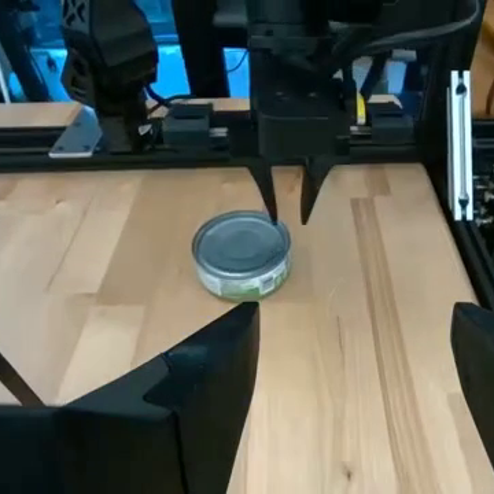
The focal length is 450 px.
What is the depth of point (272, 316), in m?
0.368
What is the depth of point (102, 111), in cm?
47.4
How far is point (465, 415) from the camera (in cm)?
30.5
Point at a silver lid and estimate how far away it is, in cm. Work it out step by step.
Position in the image: (240, 244)
Edges: (192, 244), (290, 244)
Apparent span = 290 - 192 = 98 px
True span ≈ 8.4 cm
Depth = focal length · true span / apparent span = 450 · 8.4 / 98 = 38.6 cm
